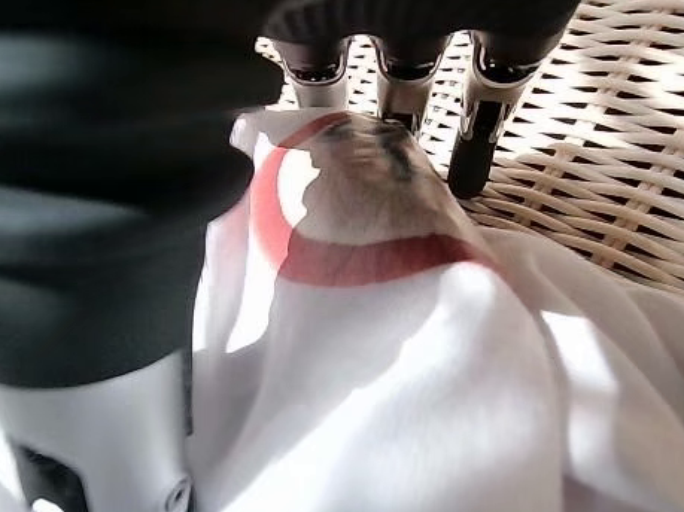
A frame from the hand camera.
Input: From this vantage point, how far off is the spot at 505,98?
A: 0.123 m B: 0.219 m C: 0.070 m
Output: A
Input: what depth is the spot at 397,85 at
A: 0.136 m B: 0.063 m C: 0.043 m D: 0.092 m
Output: A
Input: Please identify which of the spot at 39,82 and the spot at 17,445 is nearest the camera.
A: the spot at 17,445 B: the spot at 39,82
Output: B
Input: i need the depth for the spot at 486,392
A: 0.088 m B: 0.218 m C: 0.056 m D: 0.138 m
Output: A
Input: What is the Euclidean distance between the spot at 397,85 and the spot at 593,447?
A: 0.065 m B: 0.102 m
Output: B
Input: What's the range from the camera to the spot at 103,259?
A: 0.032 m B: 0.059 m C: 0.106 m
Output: B
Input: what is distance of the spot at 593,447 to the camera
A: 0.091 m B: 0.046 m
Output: A
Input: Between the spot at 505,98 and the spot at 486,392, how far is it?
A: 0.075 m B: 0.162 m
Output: A
